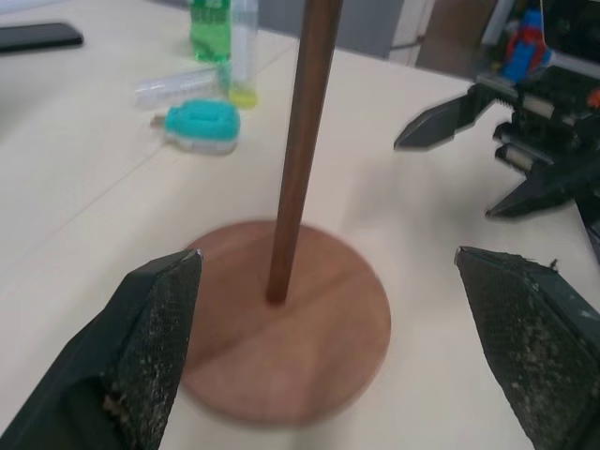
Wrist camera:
Prompt: how far away is the spot at pixel [157, 223] from the camera in this shot
I need it in inches. No need to be exact. Use a full sentence.
Response: From the viewpoint of this photo, the spot at pixel [157, 223] is 10 in away.

Prompt: How much is the distance from the spot at pixel [157, 223] to the spot at pixel [310, 388] in inches? No need to be exact. Use a full sentence.
Response: The distance of the spot at pixel [157, 223] from the spot at pixel [310, 388] is about 6 in.

Prompt: Depth reading at the spot at pixel [125, 142] in inches? No need to be exact. Use a full sentence.
Response: In camera coordinates, the spot at pixel [125, 142] has a depth of 13 in.

Prompt: Which has the lower depth value, the spot at pixel [238, 88] or the spot at pixel [396, 332]? Use a full sentence.
Response: Out of the spot at pixel [238, 88] and the spot at pixel [396, 332], closest to the camera is the spot at pixel [396, 332].

Prompt: Nearer to camera: the spot at pixel [310, 388], or the spot at pixel [529, 376]? Use a full sentence.
Response: Between the spot at pixel [310, 388] and the spot at pixel [529, 376], the one that comes first in depth is the spot at pixel [529, 376].

Prompt: What's the length of the vector from the spot at pixel [178, 355] to the spot at pixel [396, 332] in inches? No need to be exact. Use a full sentence.
Response: distance from the spot at pixel [178, 355] to the spot at pixel [396, 332] is roughly 7 in

